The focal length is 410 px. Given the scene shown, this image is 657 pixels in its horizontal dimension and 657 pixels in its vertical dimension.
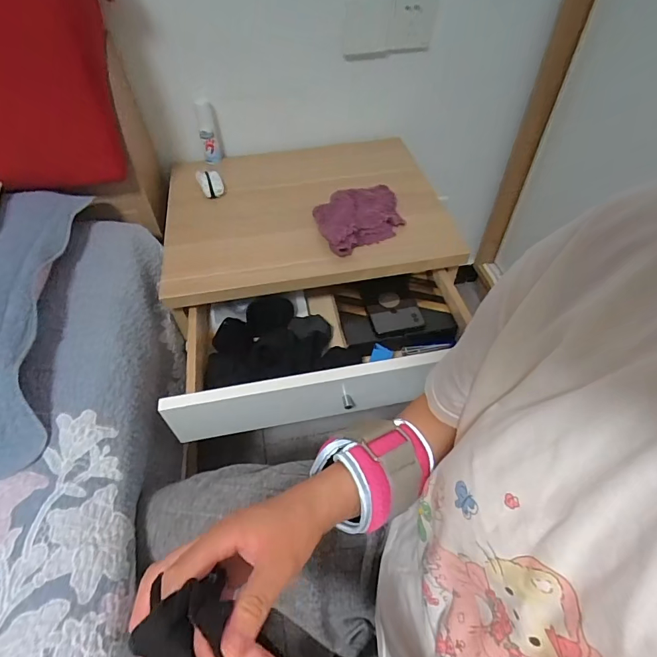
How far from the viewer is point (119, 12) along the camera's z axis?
0.625 meters

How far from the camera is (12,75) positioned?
22.29 inches

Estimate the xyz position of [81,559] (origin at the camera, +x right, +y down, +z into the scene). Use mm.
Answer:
(-237, 222, 397)

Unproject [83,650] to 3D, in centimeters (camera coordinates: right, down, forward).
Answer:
(-21.3, 27.9, 35.8)

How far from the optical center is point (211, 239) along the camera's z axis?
0.709 meters

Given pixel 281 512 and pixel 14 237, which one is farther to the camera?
pixel 14 237

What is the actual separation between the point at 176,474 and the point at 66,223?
41.1cm

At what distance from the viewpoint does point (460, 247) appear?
68.5 centimetres

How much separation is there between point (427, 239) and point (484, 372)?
1.529 feet

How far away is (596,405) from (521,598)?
4.46 inches

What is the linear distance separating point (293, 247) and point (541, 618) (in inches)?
23.12

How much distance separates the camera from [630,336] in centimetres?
19.8

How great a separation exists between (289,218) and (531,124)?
62.7 cm

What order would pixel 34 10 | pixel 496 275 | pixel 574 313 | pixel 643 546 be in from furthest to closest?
pixel 496 275 > pixel 34 10 > pixel 574 313 > pixel 643 546

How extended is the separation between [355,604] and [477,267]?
1.036m

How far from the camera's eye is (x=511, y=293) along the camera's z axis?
262 millimetres

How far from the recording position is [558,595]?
0.207 metres

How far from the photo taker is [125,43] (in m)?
0.695

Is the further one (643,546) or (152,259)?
(152,259)

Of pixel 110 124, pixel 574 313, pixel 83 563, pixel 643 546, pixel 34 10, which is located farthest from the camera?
pixel 110 124

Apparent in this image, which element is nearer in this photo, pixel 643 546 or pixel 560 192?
pixel 643 546

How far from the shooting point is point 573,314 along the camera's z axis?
0.734ft

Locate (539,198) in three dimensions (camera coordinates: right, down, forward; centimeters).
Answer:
(56.3, -34.9, 110.3)
